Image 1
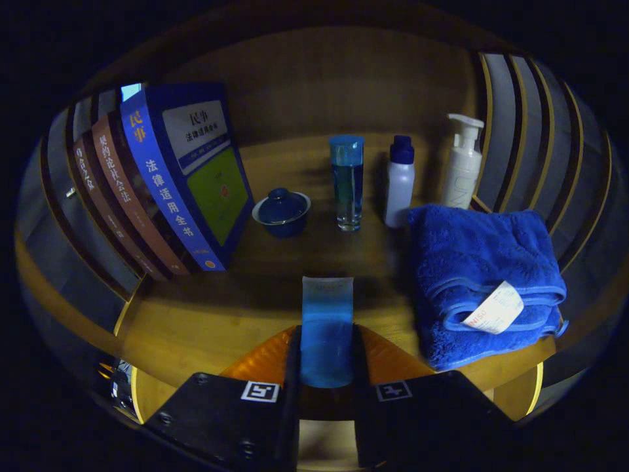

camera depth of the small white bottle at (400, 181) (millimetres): 227
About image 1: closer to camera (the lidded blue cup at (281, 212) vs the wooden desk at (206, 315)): wooden desk
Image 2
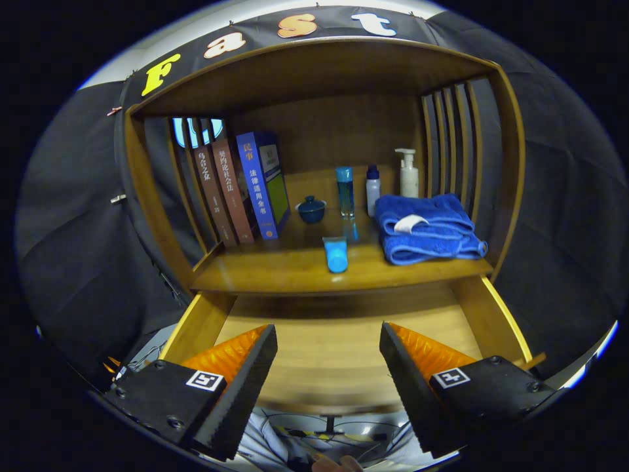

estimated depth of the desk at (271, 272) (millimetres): 351
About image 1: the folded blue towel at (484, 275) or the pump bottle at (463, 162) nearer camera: folded blue towel
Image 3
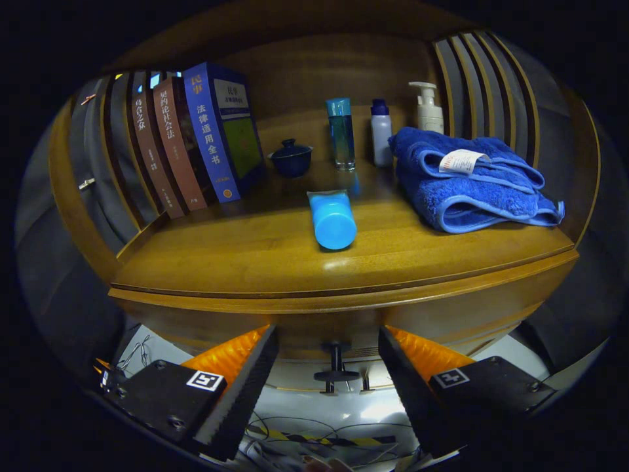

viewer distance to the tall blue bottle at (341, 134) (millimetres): 295
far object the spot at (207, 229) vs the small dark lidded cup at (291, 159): small dark lidded cup at (291, 159)
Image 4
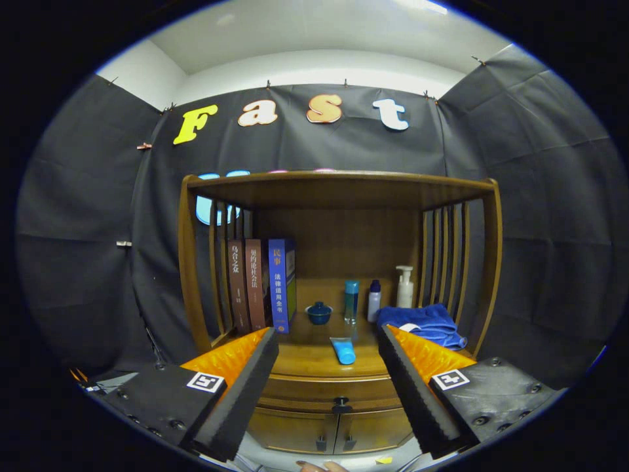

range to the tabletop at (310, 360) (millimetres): 347
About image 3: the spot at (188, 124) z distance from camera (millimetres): 225
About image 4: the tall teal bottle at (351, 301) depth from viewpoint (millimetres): 534
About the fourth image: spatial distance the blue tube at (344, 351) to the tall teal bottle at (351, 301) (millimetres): 194
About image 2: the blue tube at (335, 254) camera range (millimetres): 322
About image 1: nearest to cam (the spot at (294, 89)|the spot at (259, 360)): spot at (259, 360)
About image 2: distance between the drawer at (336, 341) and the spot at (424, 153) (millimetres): 546
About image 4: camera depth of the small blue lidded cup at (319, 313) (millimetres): 514
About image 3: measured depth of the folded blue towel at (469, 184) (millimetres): 132
